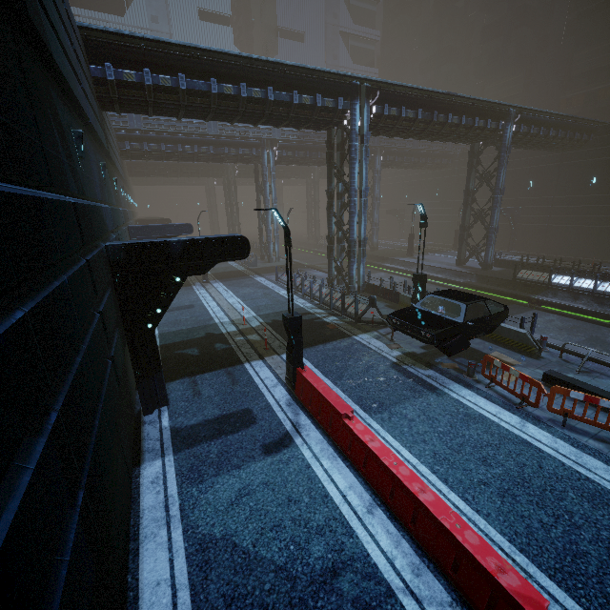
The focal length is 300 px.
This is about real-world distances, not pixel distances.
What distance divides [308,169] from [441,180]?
64.7ft

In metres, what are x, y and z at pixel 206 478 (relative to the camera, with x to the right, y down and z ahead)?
(-2.18, 3.85, 6.74)

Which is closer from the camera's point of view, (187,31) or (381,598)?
(381,598)

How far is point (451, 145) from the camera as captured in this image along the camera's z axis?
3941 cm

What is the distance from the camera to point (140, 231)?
18.1 meters

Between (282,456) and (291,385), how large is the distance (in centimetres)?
278

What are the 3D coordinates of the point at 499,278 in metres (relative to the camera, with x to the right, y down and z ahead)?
(15.00, -2.02, 23.47)

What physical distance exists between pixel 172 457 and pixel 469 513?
655cm

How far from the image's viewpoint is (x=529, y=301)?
66.4 feet

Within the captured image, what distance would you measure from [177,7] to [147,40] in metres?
46.5

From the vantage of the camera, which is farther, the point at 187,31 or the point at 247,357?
the point at 187,31

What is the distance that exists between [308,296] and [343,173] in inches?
311

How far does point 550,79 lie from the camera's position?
139ft

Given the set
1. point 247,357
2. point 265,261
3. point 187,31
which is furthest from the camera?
point 187,31

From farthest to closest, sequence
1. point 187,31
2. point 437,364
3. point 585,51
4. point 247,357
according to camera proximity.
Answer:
point 187,31
point 585,51
point 247,357
point 437,364

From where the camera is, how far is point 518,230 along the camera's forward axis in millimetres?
35125

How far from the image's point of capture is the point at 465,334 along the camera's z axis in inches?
398

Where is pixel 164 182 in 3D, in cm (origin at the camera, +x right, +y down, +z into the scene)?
(-2434, -2121, 5281)

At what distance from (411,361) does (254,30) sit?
72.8 m

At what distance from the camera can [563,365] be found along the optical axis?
10.9m

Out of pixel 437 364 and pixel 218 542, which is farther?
pixel 437 364

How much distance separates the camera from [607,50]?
36625 mm

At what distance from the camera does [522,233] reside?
35031mm
